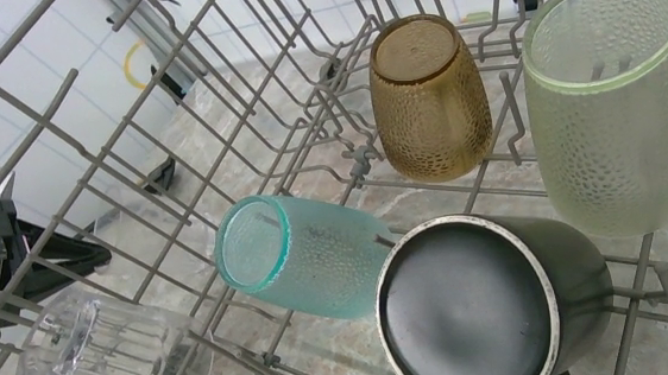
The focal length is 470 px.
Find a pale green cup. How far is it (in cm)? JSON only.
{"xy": [611, 100], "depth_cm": 16.9}
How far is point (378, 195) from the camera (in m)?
0.412
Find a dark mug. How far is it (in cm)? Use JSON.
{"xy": [486, 313], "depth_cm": 18.0}
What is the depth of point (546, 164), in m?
0.227
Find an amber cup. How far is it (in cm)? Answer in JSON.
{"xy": [429, 97], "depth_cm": 24.4}
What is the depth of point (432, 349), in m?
0.190
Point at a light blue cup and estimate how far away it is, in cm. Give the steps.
Position in the image: (304, 254)
Opposite edges: (285, 308), (315, 200)
Apparent size = √((315 − 285)² + (308 − 200)²) = 112 px
True size ≈ 6.4 cm
Distance from the camera = focal length × true size ÷ apparent size = 470 × 6.4 ÷ 112 = 26.9 cm
